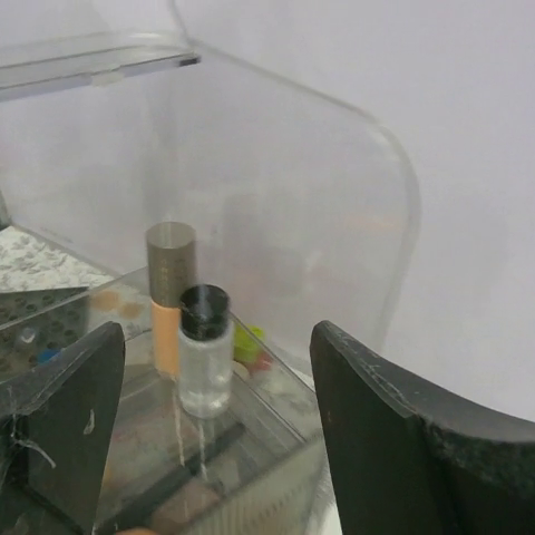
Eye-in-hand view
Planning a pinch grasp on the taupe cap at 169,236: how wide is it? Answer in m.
0.029 metres

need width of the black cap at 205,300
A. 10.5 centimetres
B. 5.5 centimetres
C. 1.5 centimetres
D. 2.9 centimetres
D.

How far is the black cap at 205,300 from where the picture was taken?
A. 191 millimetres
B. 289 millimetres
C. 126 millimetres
B.

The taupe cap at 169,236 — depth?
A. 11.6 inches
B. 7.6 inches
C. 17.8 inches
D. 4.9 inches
A.

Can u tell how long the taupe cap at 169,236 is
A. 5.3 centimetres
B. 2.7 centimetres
A.

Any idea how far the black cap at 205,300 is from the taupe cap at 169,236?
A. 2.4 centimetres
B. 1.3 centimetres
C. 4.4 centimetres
C.

